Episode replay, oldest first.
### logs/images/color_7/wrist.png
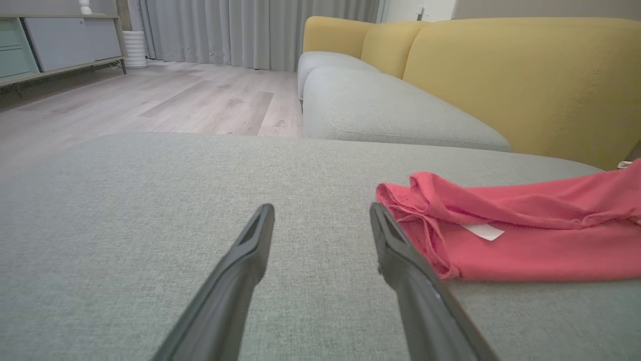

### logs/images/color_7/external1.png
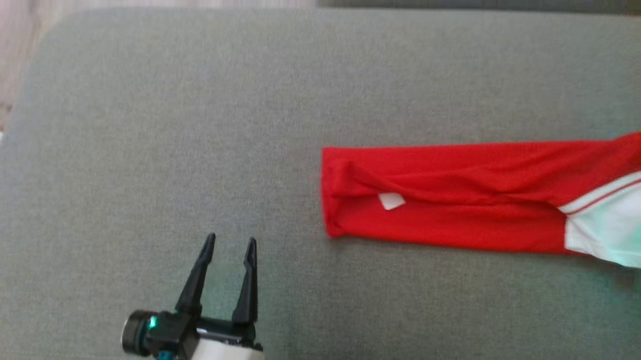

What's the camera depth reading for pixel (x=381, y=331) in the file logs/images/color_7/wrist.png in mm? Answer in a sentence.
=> Seen from the camera, pixel (x=381, y=331) in the file logs/images/color_7/wrist.png lies at a depth of 158mm.
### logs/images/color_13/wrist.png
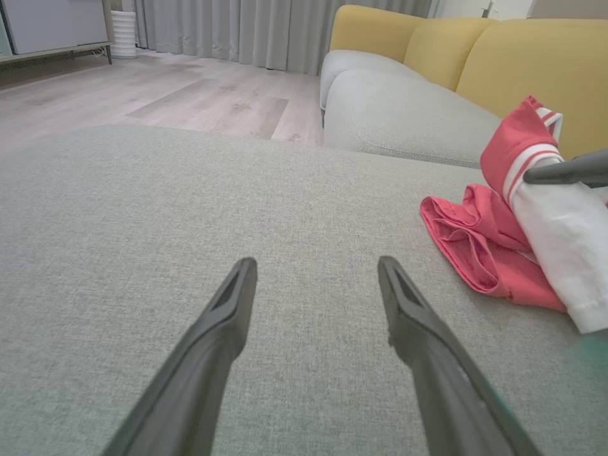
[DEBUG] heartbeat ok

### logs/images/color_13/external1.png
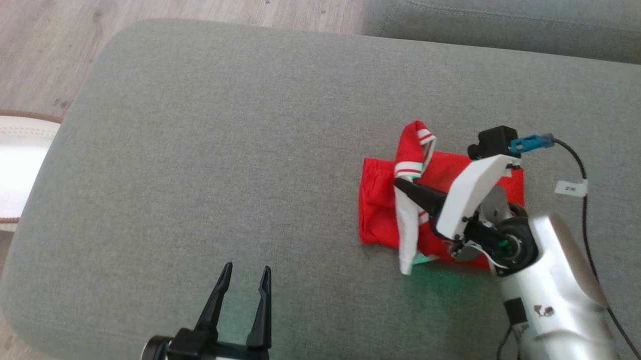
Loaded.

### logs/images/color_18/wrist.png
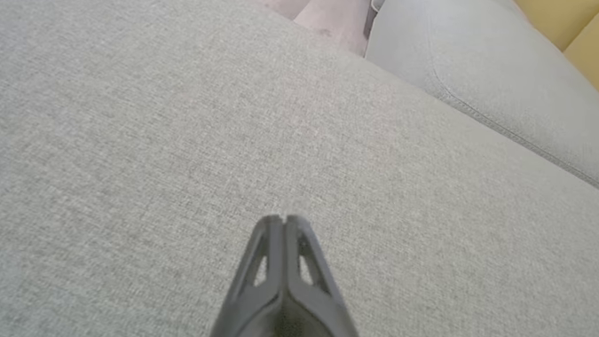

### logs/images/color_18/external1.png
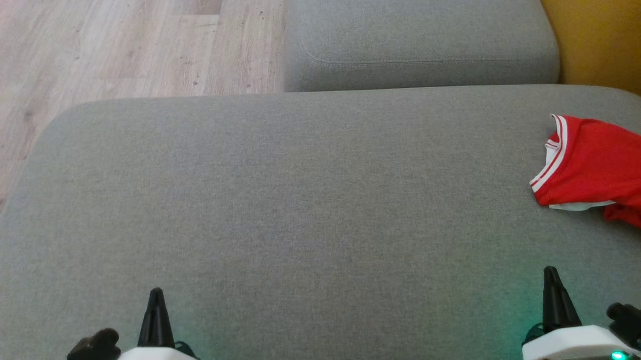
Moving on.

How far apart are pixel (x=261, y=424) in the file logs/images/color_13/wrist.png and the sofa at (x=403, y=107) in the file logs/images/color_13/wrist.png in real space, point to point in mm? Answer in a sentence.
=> The distance separating pixel (x=261, y=424) in the file logs/images/color_13/wrist.png and the sofa at (x=403, y=107) in the file logs/images/color_13/wrist.png is roughly 820mm.
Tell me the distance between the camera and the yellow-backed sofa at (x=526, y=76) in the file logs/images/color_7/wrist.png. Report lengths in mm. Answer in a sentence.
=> The yellow-backed sofa at (x=526, y=76) in the file logs/images/color_7/wrist.png lies at roughly 696mm from the camera.
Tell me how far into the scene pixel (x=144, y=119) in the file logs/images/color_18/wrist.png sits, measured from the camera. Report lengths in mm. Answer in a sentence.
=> Looking through the camera, pixel (x=144, y=119) in the file logs/images/color_18/wrist.png is about 204mm away.
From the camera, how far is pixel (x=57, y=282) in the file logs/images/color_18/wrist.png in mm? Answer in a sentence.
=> From the look of it, pixel (x=57, y=282) in the file logs/images/color_18/wrist.png is 135mm from the camera.
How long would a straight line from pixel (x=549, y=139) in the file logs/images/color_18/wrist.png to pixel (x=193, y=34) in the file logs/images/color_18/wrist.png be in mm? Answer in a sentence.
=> distance from pixel (x=549, y=139) in the file logs/images/color_18/wrist.png to pixel (x=193, y=34) in the file logs/images/color_18/wrist.png is roughly 549mm
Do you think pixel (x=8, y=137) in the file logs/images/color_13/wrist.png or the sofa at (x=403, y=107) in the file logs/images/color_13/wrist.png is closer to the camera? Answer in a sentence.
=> Comparing pixel (x=8, y=137) in the file logs/images/color_13/wrist.png and the sofa at (x=403, y=107) in the file logs/images/color_13/wrist.png, the smaller distance from the camera belongs to the sofa at (x=403, y=107) in the file logs/images/color_13/wrist.png.
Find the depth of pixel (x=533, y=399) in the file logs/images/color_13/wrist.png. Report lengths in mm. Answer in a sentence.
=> In camera coordinates, pixel (x=533, y=399) in the file logs/images/color_13/wrist.png has a depth of 160mm.
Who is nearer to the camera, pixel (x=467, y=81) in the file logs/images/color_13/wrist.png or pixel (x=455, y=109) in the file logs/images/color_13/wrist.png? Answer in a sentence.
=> Of pixel (x=467, y=81) in the file logs/images/color_13/wrist.png and pixel (x=455, y=109) in the file logs/images/color_13/wrist.png, the lower depth value goes to pixel (x=455, y=109) in the file logs/images/color_13/wrist.png.
